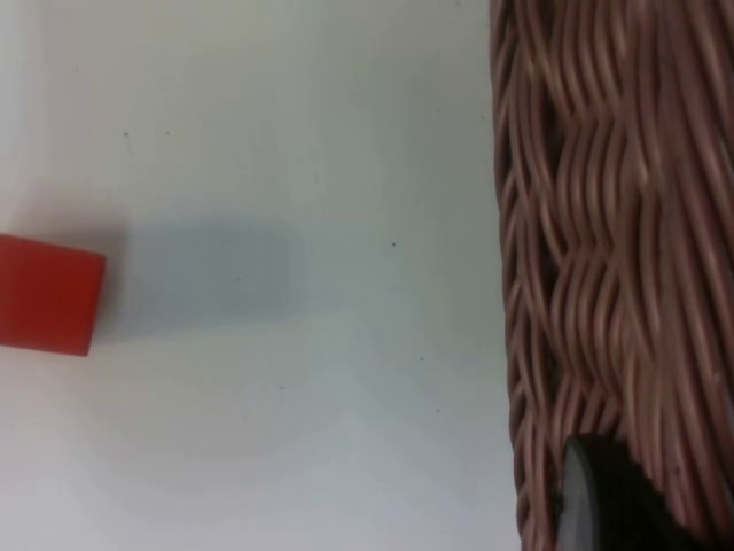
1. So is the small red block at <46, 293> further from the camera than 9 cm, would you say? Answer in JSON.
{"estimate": true}
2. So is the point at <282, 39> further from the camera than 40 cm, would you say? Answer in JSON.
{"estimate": false}
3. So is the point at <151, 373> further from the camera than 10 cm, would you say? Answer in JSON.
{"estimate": true}
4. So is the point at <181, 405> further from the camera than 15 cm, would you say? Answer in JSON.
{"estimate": true}
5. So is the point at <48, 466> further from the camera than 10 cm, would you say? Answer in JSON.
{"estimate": true}
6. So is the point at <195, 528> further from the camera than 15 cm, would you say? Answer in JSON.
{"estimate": true}
